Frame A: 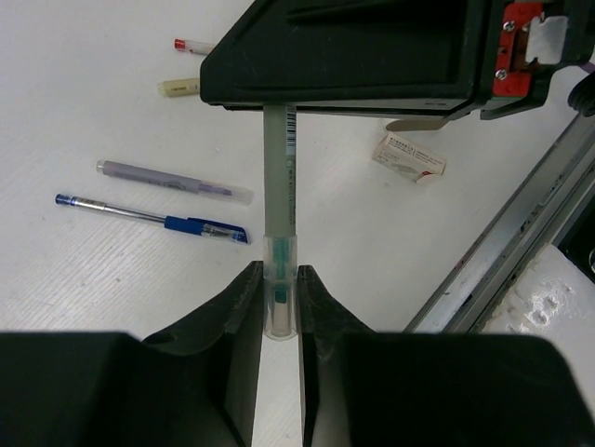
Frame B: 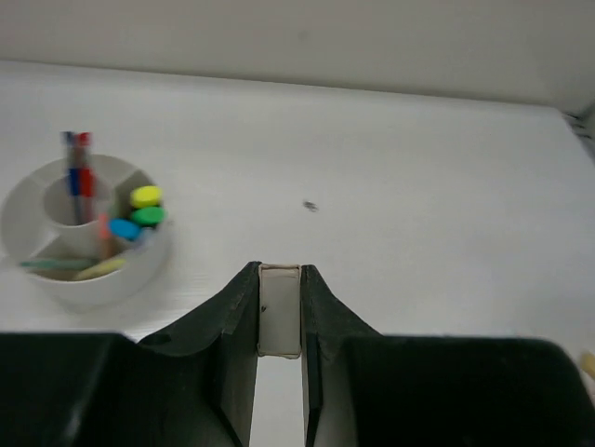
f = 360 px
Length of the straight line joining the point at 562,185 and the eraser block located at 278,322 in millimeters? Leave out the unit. 759
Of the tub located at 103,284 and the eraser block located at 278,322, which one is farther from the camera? tub
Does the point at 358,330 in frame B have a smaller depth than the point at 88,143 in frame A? yes
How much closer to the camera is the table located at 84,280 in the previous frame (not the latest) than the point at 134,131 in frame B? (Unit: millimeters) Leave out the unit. 263
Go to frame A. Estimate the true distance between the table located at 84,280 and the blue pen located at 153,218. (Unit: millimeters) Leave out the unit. 69
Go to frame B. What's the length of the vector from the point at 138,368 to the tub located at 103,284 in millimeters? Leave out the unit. 343
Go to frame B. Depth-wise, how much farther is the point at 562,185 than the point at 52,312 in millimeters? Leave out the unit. 284
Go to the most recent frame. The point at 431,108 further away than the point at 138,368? yes
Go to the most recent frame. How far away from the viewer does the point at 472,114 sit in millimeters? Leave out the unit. 723
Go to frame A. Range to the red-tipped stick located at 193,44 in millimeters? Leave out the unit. 310
